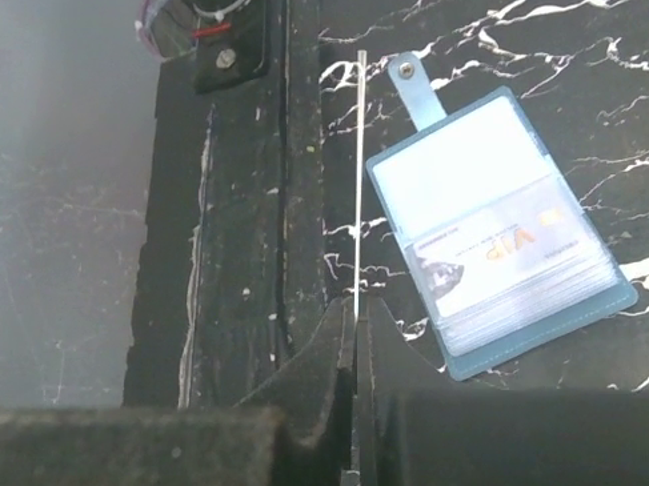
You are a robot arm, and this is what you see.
> the depth at the surface at 213,248?
0.428 meters or so.
> Looking at this photo, what's the depth of the surface at 213,24?
It's 0.512 meters away.
> Estimate the camera's range to the surface at 557,101.
The depth is 0.348 meters.
> How far back is the surface at 159,366 relative to the surface at 601,177, as seen by the camera?
The surface at 159,366 is 0.086 meters farther back.
> Along the viewing direction, how far away is the surface at 284,404?
About 0.079 meters from the camera.
> What is the distance between the camera and the surface at 340,397?
The camera is 0.083 meters from the surface at 340,397.
> How far off is the surface at 601,177 from the surface at 213,248?
Approximately 0.265 meters.
